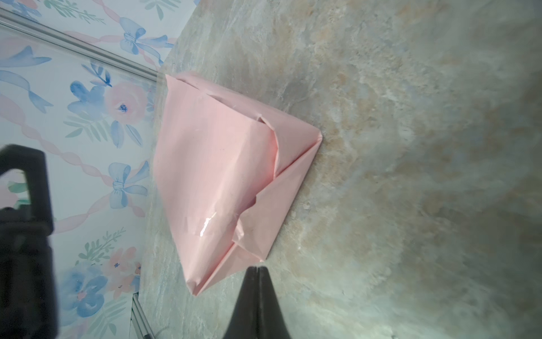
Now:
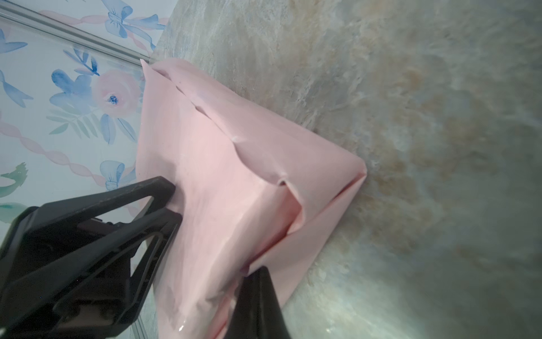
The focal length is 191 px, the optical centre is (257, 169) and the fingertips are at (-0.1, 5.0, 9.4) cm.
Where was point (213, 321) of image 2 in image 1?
[225, 232]
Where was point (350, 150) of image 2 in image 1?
[309, 126]
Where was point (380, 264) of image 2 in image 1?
[327, 195]
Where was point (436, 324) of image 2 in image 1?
[354, 222]
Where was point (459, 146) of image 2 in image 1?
[363, 114]
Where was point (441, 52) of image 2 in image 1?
[354, 63]
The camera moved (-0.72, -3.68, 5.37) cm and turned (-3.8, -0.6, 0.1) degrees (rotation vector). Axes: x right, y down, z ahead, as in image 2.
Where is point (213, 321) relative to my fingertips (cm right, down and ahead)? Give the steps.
Same point in image 1: (225, 232)
Lens distortion: small
With the camera's turn undone = (225, 232) rotated by (3.8, 0.6, -0.1) degrees = (228, 218)
Disparity in y = 218 − 321 = -103 px
Pixels from centre = 218 − 169 = 49 px
Depth = (focal length × move down − pixels from centre × move ahead) ÷ disparity = (191 × (-3.68) − 49 × 5.37) ÷ (-103) = (-702.88 − 263.13) ÷ (-103) = -966.01 ÷ (-103) = 9.4 cm
Right of the camera ≈ -2.1 cm
Down from the camera ≈ 7.0 cm
Offset = (right, down, depth) − fingertips = (-2.1, 7.0, 9.4) − (-0.1, 5.0, 9.4) = (-2.0, 2.0, 0.0) cm
Between the fingers? maybe
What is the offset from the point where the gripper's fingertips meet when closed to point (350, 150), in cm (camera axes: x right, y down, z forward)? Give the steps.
Same point in image 1: (309, 126)
Lens distortion: small
With the camera's turn undone = (309, 126) rotated by (3.8, 0.6, -0.1) degrees = (312, 112)
Disparity in x = 312 − 350 = -38 px
Pixels from centre = 312 − 257 = 55 px
Depth = (focal length × move right − pixels from centre × move ahead) ÷ disparity = (191 × (-0.72) − 55 × 5.37) ÷ (-38) = (-137.52 − 295.35) ÷ (-38) = -432.87 ÷ (-38) = 11.4 cm
Right of the camera = (x − centre x) × depth ÷ focal length = (350 − 257) × 11.4 ÷ 191 = 5.6 cm
Down from the camera = (y − centre y) × depth ÷ focal length = (150 − 169) × 11.4 ÷ 191 = -1.1 cm
Offset = (right, down, depth) − fingertips = (5.6, -1.1, 11.4) − (-0.1, 5.0, 9.4) = (5.7, -6.1, 2.0) cm
Between the fingers? no
